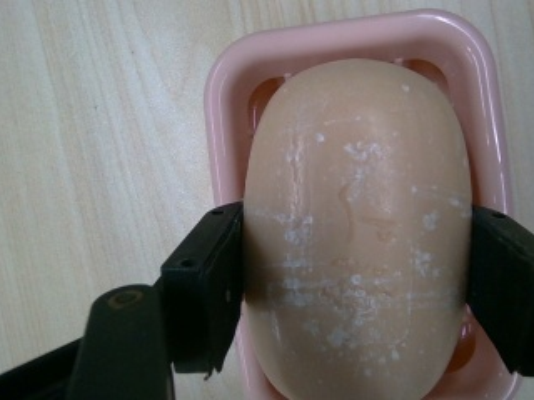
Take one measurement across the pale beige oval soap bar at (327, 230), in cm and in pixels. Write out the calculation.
True size: about 4.9 cm
Edges: (244, 230), (468, 230)
Apparent size = 468 - 244 = 224 px
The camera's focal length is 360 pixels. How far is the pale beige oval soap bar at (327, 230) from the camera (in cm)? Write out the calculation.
Distance = focal length * true size / apparent size = 360 * 4.9 / 224 = 7.9 cm
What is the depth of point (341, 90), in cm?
7.6
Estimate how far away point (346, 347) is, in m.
0.072
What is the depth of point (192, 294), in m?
0.064
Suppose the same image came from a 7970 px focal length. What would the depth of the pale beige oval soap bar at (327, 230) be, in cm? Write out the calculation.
Distance = focal length * true size / apparent size = 7970 * 4.9 / 224 = 174.3 cm
